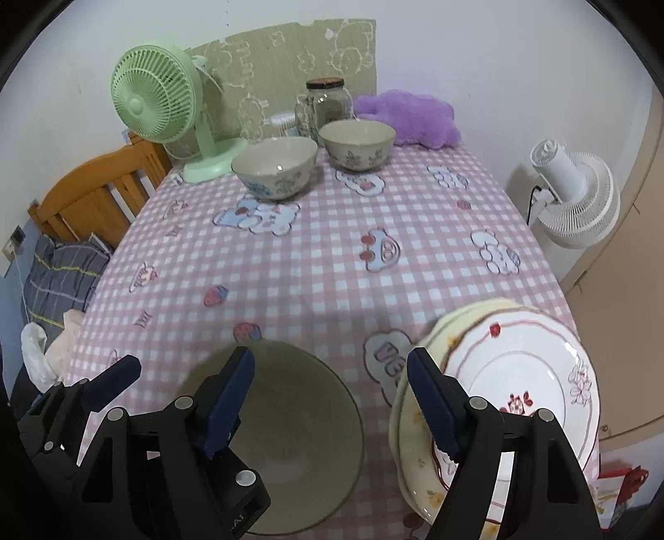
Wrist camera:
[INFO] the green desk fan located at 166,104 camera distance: 260 millimeters
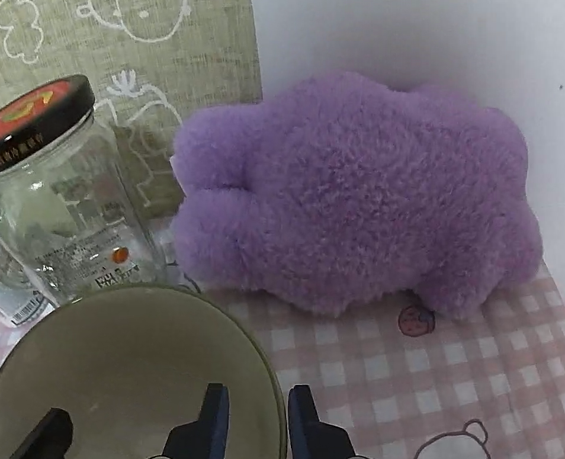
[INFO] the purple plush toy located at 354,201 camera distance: 168 millimeters
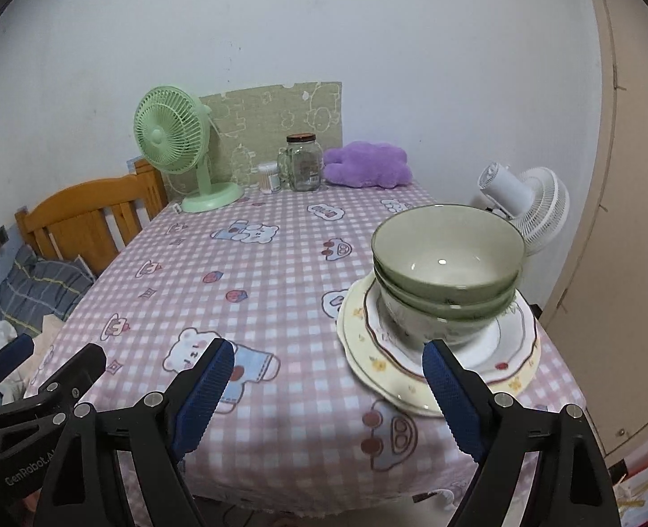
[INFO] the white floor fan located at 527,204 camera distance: 587 millimeters
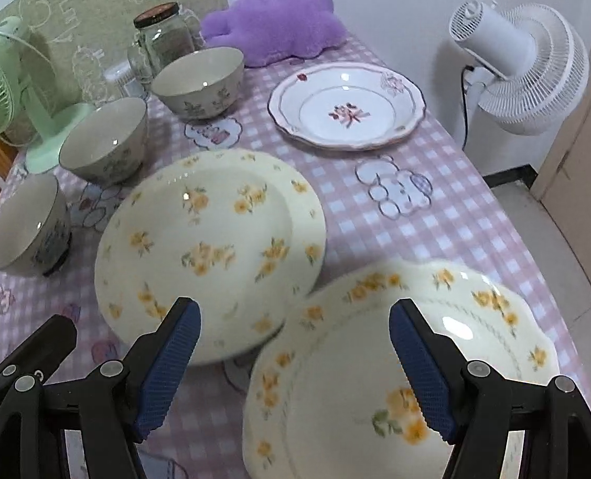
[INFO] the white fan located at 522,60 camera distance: 402 millimeters
